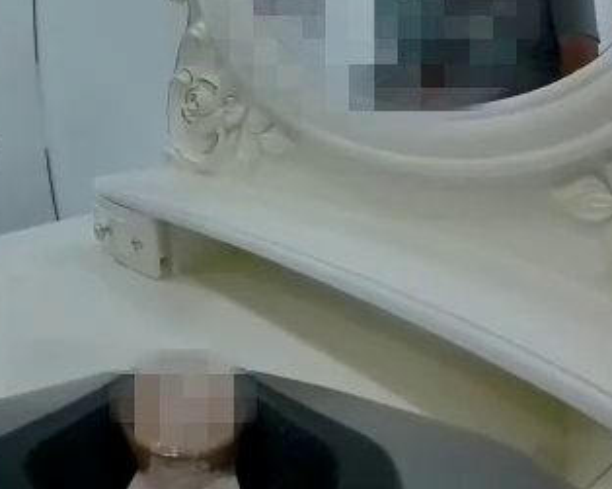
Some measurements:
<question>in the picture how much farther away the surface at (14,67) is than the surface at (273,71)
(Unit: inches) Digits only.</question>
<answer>18.4</answer>
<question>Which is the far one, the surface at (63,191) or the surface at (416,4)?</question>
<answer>surface at (63,191)</answer>
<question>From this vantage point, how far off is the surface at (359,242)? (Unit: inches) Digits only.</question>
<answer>8.9</answer>
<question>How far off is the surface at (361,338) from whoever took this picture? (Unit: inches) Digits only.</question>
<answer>10.4</answer>
